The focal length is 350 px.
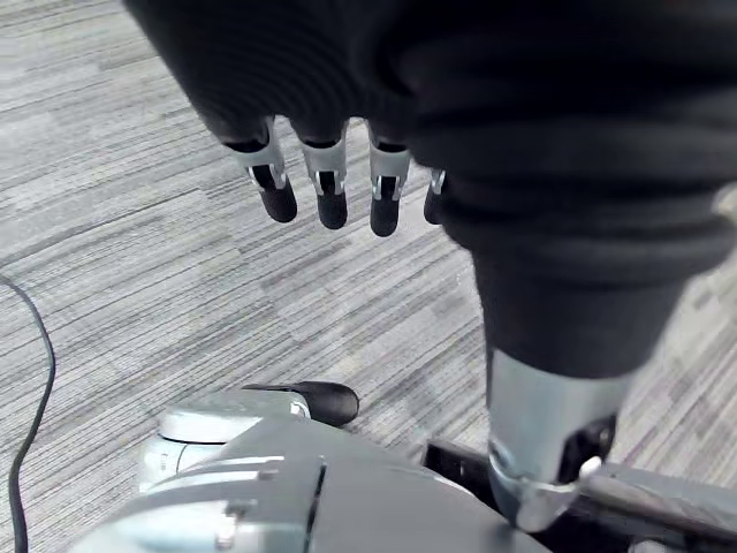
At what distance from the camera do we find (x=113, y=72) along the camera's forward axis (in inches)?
23.53

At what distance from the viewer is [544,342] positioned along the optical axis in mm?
64

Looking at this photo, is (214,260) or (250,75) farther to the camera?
(214,260)

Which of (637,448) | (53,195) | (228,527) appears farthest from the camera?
(637,448)

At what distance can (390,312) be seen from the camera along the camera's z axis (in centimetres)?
61.9

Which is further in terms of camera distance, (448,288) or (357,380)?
(448,288)

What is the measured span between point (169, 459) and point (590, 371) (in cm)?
28.8

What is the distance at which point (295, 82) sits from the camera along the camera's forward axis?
6.2 cm

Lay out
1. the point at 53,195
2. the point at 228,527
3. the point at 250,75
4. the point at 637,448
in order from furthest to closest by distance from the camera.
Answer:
1. the point at 637,448
2. the point at 53,195
3. the point at 228,527
4. the point at 250,75

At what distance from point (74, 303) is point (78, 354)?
7.4cm

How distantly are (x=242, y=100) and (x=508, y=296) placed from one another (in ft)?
0.21

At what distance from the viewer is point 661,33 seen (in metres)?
0.03

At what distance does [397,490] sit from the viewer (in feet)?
0.40

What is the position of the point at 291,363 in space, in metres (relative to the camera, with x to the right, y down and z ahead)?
(-0.136, 0.121, 0.555)

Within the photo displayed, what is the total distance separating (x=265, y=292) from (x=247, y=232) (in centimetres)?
10.8

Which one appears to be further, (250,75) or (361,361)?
(361,361)

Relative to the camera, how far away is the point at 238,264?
568 millimetres

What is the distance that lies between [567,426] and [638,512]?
4.78 inches

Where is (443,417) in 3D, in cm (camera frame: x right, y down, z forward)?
(11.4, 22.4, 60.0)

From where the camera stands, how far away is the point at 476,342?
25.64 inches

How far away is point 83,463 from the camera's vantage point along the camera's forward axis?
45.9 cm

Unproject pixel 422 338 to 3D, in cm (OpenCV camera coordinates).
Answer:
(8.0, 9.0, 62.3)

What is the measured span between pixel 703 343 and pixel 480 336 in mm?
590
